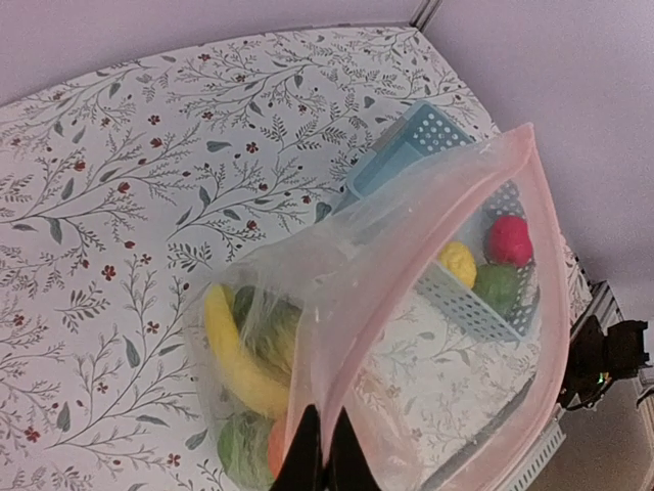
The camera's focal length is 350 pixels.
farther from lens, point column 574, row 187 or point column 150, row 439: point column 574, row 187
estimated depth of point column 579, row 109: 19.9 inches
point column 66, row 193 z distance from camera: 13.5 inches
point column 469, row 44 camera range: 25.5 inches
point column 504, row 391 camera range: 16.0 inches
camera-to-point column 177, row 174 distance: 15.5 inches
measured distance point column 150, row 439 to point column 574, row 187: 31.7 inches
